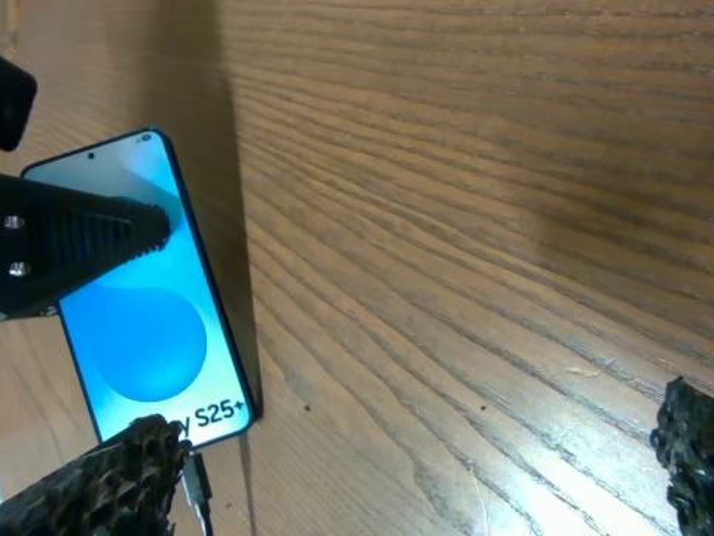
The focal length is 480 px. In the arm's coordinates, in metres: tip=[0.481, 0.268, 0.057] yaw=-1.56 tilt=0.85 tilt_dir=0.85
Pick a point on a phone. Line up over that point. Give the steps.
Phone: pixel (153, 349)
Going straight down, the gripper lands at: (540, 399)
Offset right in the image ≈ -0.179 m
Offset up in the image ≈ 0.007 m
Image right, in the arm's axes = (cos(yaw), sin(yaw)) = (cos(-1.56), sin(-1.56)) = (0.011, -1.000)
Image up, in the arm's axes = (-sin(yaw), cos(yaw)) = (1.000, 0.011)
Move = offset right × image right + offset up × image up = -0.179 × (0.011, -1.000) + 0.007 × (1.000, 0.011) = (0.005, 0.179) m
Target = tip + move = (0.481, 0.268) + (0.005, 0.179) = (0.486, 0.447) m
Distance to move = √(0.005² + 0.179²) = 0.179 m
Already lined up (within 0.02 m)? 0.179 ≥ 0.02, so no
